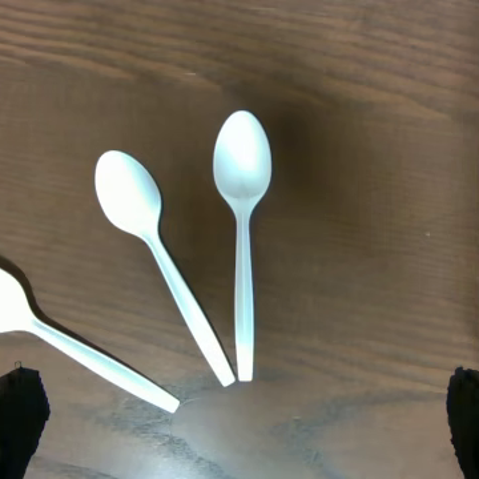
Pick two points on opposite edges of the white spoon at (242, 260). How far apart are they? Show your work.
Actual span ≈ 17.0 cm
Opposite edges: (242, 111), (242, 379)
Span in pixels = 379 − 111 = 268 px
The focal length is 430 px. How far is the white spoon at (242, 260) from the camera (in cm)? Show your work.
Distance from the camera = focal length × actual span / span in pixels = 430 × 17.0 / 268 = 27.3 cm
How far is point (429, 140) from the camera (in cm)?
29.5
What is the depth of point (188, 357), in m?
0.262
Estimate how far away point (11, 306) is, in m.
0.261
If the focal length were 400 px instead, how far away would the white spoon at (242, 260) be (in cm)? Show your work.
Distance from the camera = focal length × actual span / span in pixels = 400 × 17.0 / 268 = 25.4 cm
